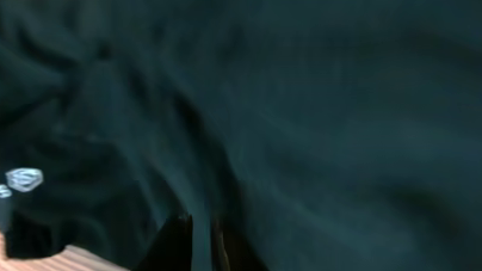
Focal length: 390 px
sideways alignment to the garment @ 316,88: right 47mm
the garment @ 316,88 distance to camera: 156mm
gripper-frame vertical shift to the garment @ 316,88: up 6mm
